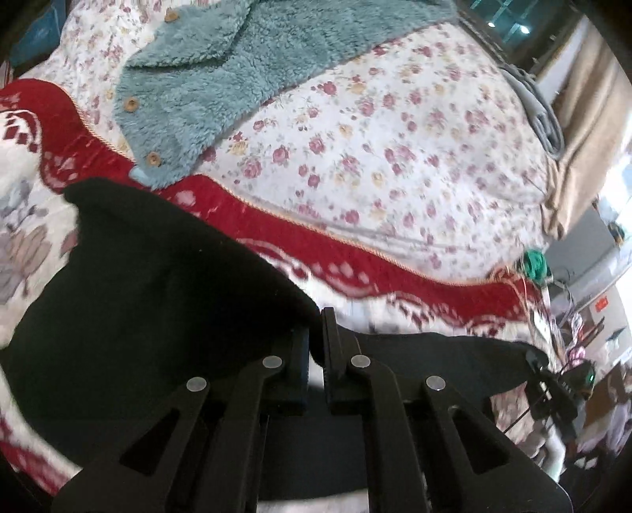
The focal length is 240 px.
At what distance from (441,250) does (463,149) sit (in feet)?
0.771

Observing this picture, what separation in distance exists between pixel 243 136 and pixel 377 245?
30.9 centimetres

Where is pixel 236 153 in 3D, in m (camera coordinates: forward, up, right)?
(0.342, 0.164, -0.119)

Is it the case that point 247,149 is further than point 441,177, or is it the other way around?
point 441,177

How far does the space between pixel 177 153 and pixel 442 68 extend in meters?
0.510

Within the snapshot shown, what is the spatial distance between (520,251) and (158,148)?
0.936m

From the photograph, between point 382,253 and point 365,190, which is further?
point 382,253

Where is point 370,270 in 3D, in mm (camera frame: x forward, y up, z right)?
(412, -22, 99)

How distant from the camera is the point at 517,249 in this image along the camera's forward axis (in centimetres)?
54.5

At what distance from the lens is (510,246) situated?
0.531 metres

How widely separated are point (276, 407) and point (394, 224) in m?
0.420

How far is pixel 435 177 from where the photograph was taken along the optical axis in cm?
44.0

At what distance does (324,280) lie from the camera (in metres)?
0.338

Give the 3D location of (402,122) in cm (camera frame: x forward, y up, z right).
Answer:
(38.3, 25.5, 16.7)

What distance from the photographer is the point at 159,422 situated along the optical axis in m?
0.045

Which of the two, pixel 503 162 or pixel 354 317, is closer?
pixel 354 317

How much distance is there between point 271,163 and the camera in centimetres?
36.0

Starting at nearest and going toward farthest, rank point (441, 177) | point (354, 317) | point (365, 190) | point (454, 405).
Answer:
1. point (454, 405)
2. point (354, 317)
3. point (365, 190)
4. point (441, 177)

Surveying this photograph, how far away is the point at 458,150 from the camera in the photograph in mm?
424

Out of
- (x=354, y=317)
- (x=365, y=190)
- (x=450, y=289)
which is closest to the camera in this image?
(x=354, y=317)

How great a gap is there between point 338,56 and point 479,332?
65.2cm

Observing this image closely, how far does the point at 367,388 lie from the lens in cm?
6.7

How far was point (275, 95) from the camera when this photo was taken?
1.051 ft
